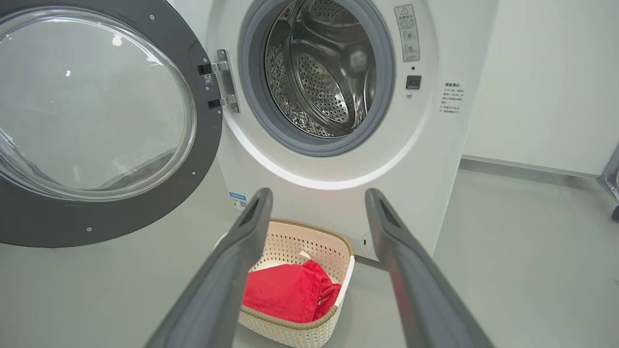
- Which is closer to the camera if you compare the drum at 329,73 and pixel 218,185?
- the drum at 329,73
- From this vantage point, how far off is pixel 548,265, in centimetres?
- 56.9 centimetres
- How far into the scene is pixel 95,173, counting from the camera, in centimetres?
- 35.1 centimetres
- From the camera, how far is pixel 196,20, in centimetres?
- 45.8 centimetres
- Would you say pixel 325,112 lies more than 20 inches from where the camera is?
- yes
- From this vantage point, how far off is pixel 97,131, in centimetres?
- 34.0 centimetres
